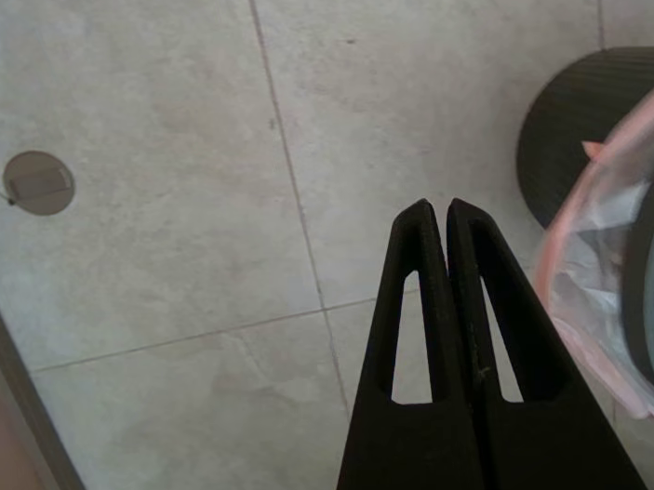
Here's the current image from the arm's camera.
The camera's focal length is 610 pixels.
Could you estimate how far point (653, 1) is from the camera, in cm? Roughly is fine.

around 52 centimeters

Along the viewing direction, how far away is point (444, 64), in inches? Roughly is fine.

around 21 inches

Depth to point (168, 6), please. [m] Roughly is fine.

around 0.52 meters

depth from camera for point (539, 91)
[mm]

around 545 millimeters

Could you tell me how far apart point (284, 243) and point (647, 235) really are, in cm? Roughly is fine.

around 37 centimeters

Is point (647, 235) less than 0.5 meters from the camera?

yes

